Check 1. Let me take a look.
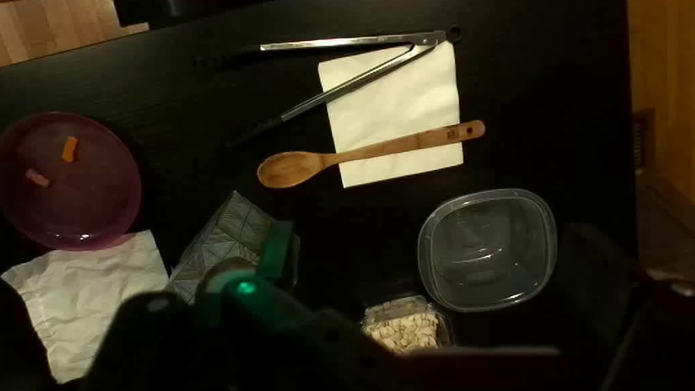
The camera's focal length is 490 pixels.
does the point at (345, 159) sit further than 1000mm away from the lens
Nope
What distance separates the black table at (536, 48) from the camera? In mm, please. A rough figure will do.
633mm
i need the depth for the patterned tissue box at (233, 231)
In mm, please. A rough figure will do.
555mm
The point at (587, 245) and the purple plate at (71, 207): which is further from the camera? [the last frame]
The purple plate at (71, 207)
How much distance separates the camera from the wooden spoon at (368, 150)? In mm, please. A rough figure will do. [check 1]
656mm
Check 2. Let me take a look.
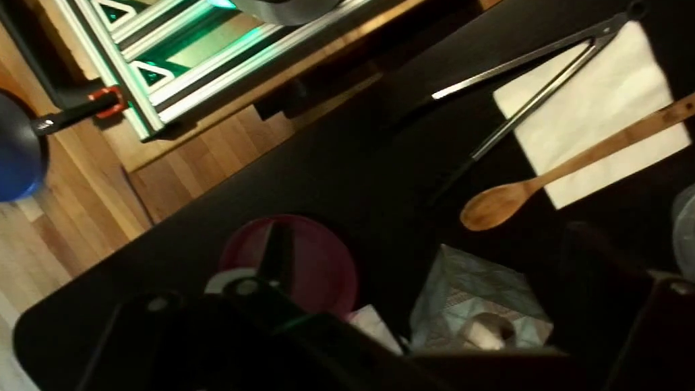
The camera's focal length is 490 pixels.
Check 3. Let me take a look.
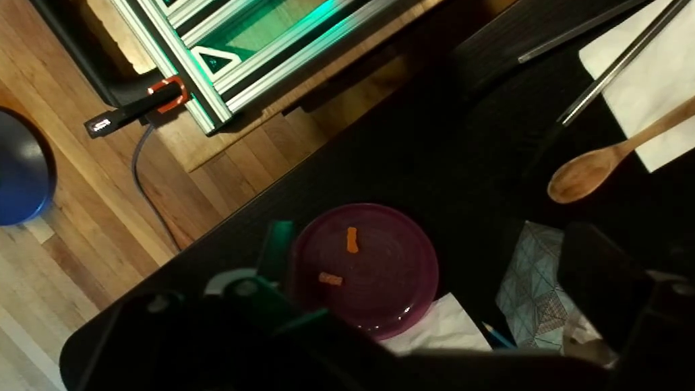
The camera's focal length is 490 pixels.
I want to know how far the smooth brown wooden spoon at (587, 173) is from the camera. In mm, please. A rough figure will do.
584mm
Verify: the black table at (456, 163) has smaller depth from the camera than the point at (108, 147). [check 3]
Yep
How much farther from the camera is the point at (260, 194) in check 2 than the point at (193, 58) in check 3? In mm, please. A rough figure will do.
158mm
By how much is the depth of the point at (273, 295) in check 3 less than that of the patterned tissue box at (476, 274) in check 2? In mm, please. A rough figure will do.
471mm
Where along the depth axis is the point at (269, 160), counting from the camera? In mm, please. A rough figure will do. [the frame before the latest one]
638mm
